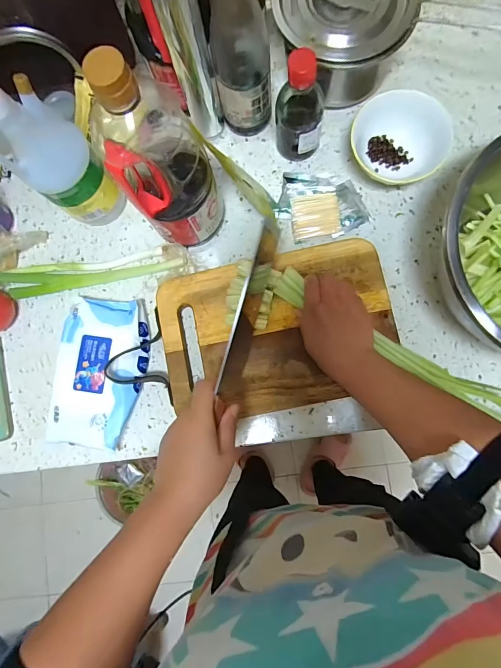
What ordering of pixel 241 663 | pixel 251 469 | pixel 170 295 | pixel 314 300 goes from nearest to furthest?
pixel 241 663 → pixel 314 300 → pixel 170 295 → pixel 251 469

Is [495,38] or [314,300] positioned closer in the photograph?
[314,300]

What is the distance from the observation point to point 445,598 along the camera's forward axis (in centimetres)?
18.6

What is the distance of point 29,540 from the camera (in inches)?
65.23

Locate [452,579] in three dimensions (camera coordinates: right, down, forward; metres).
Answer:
(0.112, 0.136, 0.200)

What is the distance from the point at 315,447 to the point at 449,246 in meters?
0.971

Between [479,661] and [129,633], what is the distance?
0.245 metres

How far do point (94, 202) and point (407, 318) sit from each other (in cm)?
43.9

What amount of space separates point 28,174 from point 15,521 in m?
1.805

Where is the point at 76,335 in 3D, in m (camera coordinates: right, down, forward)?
(-0.233, 0.002, 0.484)

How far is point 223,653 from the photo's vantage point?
194 mm

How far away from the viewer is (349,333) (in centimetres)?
40.0

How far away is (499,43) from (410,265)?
0.348 metres

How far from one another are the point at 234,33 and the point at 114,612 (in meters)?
0.615

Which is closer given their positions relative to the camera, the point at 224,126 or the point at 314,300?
the point at 314,300

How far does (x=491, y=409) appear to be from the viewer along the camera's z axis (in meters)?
0.454

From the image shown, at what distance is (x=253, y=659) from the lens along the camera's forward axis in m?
0.190

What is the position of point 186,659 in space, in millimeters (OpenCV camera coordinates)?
(-36, 181, 200)

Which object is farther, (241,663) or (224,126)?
(224,126)

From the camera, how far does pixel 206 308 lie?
48.2 centimetres

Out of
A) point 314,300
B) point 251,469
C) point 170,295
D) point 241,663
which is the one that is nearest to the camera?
point 241,663

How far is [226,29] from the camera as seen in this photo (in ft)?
1.457

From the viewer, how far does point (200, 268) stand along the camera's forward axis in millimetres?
512
